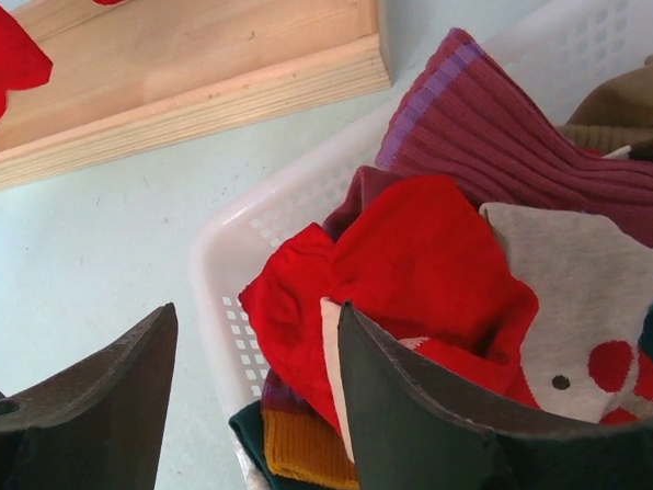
tool tip to the sock at (471,132) along axis ... 5 inches
required lateral move for the sock at (471,132) ... Right
the white basket at (581,41) depth along approach from the jaw tips ... 7 inches
